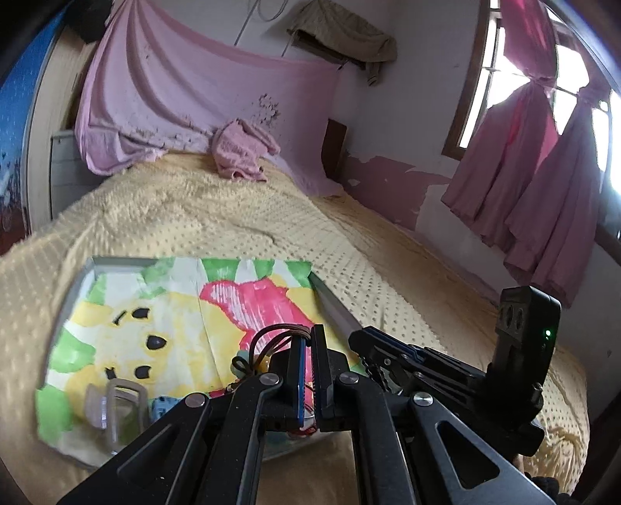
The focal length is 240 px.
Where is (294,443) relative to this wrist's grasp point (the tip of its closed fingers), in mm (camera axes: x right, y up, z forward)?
(-10, -100, 21)

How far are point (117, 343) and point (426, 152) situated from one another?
4.805ft

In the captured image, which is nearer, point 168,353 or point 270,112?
point 168,353

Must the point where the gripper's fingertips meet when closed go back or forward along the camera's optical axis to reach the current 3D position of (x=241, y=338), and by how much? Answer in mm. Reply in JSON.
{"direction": "forward", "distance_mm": 132}

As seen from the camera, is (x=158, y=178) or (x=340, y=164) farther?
(x=340, y=164)

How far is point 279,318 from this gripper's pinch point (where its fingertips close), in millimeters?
192

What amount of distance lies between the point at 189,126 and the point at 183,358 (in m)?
1.222

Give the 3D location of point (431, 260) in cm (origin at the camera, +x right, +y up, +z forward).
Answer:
(54.7, 4.7, 94.7)

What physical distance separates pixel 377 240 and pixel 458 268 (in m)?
0.431

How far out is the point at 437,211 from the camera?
1.074 m

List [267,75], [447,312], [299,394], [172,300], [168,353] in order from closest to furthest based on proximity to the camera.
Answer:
[299,394]
[168,353]
[172,300]
[447,312]
[267,75]

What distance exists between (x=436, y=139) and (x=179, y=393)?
4.780ft

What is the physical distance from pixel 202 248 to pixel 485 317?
0.887 m

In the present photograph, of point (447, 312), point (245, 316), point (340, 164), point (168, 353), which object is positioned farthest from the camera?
point (340, 164)

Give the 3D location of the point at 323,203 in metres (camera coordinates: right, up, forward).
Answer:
(0.092, 0.369, 1.273)

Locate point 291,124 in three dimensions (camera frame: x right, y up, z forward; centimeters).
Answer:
(-10.2, 99.5, 140.3)

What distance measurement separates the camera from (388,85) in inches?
49.74

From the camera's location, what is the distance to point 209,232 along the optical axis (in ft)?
1.484

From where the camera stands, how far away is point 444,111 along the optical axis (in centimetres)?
94.6

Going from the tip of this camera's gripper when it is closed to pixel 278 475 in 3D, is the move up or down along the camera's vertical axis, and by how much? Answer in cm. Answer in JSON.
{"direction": "down", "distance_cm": 12.7}

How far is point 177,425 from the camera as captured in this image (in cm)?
5.2

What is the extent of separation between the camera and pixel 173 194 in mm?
580

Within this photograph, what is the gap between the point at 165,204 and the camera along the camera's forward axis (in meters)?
0.492

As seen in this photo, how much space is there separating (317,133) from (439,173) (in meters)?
0.912

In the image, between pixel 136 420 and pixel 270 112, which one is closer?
pixel 136 420

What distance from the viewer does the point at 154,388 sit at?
0.163 m

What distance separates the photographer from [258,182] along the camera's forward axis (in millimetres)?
918
